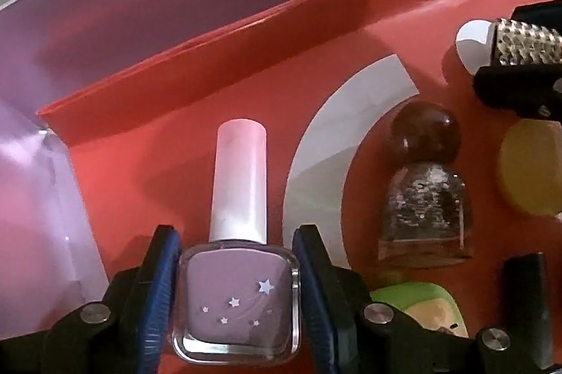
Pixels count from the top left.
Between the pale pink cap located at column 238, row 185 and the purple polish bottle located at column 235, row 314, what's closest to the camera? The purple polish bottle.
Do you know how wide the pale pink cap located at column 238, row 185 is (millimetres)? 16 millimetres.
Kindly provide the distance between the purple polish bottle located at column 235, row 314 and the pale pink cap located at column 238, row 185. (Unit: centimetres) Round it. 4 centimetres.
